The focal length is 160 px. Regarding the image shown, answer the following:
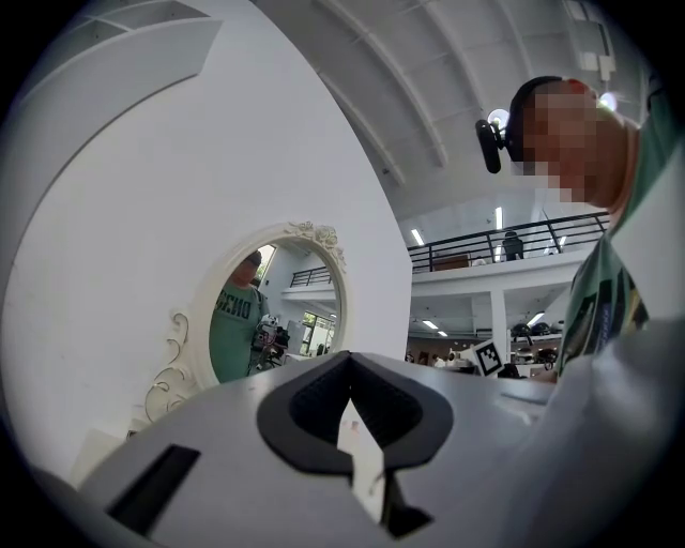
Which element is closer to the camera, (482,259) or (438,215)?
(482,259)

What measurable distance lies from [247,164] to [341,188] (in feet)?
1.569

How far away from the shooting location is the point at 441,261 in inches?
131.77

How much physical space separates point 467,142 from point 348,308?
5.652 m

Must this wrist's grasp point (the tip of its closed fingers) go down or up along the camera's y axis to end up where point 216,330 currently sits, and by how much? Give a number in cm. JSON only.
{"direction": "down", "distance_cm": 9.2}

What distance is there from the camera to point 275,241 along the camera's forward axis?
0.475m

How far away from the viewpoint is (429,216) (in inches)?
189.55

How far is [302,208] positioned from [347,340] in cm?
55.9

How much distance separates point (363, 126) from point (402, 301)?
182.51 inches

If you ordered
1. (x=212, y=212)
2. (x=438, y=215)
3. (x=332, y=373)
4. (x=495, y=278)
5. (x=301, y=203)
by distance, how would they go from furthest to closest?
(x=438, y=215)
(x=495, y=278)
(x=301, y=203)
(x=212, y=212)
(x=332, y=373)

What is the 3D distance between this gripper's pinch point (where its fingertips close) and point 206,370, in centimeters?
41.9

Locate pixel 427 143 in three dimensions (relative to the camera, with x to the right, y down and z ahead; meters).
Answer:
(2.308, -3.622, 3.505)

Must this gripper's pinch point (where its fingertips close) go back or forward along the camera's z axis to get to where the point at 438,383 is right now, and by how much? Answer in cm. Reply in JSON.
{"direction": "back", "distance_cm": 4.8}

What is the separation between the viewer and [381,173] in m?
4.511

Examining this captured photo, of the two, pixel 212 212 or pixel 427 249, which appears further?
pixel 427 249

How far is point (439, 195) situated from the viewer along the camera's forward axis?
431.1cm

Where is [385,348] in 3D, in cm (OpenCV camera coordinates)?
(24.9, 45.8, 91.5)

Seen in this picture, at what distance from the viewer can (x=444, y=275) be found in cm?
293.4

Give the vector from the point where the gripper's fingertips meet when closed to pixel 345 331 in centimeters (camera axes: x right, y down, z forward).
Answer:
(-0.7, 18.7, 53.6)

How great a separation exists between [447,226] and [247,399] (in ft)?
20.766

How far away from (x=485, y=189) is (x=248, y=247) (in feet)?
20.090

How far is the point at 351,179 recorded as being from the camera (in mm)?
873

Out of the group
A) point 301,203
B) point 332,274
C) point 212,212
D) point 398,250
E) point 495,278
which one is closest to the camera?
point 212,212

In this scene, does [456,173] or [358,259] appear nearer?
[358,259]

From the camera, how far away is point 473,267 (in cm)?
259.5

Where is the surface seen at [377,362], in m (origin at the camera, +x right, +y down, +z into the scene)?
(0.020, 0.056, 0.092)

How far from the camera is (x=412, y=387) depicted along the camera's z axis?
0.061 m
